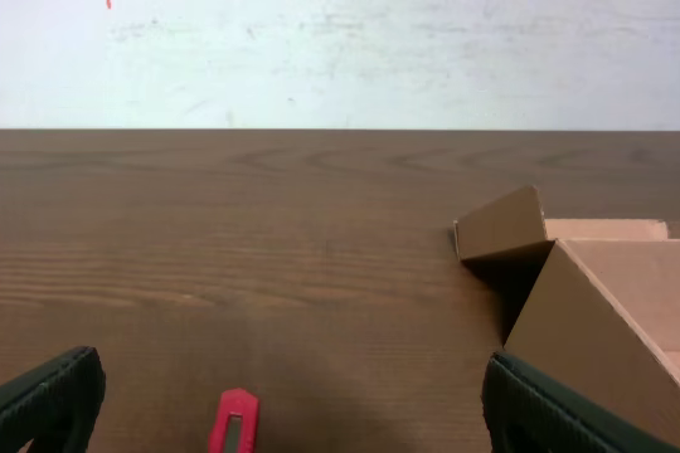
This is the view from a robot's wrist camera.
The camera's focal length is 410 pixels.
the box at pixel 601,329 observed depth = 20.3 cm.
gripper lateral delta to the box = Right: 15.7 cm.
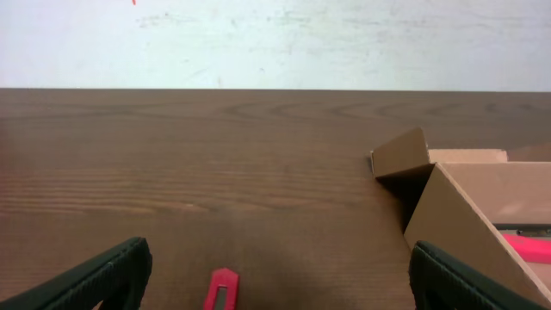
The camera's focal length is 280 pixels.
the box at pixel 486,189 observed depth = 26.7 cm.
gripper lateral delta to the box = Right: 20.1 cm.
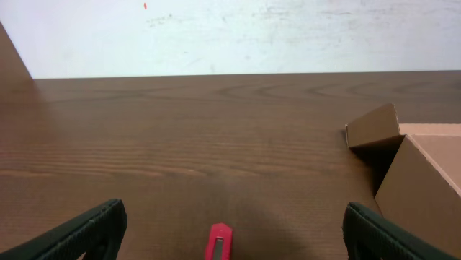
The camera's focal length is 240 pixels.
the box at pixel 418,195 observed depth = 21.5 cm.
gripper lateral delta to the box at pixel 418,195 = Right: 17.3 cm.
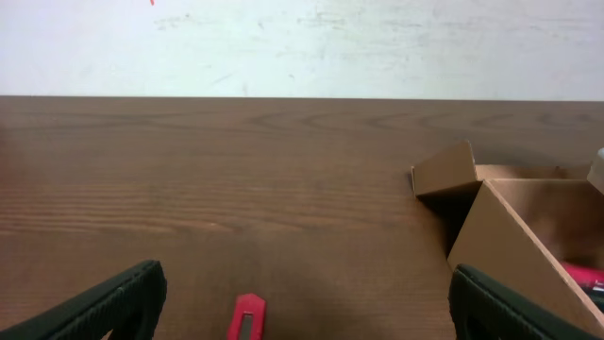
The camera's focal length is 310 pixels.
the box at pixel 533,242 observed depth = 19.4 cm.
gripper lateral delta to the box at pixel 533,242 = Right: 14.7 cm.
